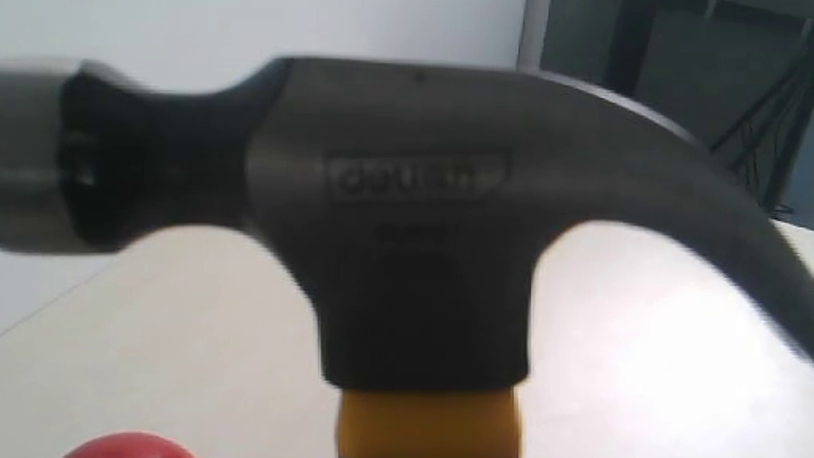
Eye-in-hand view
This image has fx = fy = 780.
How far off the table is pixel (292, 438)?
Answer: ~0mm
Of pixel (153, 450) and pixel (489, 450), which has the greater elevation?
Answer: pixel (489, 450)
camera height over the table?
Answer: ~372mm
